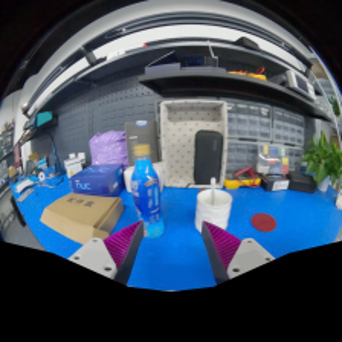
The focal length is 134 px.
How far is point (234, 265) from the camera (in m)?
0.061
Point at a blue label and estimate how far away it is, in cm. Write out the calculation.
Position in the image: (147, 197)
Endpoints: (133, 196), (159, 196)
Span in the image = 159 − 133 = 26 px
Physical span ≈ 5.2 cm
Distance = focal length × physical span ÷ span in the image = 134 × 5.2 ÷ 26 = 26.8 cm
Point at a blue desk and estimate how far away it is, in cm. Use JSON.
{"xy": [176, 257], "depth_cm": 23.6}
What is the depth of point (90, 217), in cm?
26.6
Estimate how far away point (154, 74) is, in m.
0.385
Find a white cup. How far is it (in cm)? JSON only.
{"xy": [214, 208], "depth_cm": 25.9}
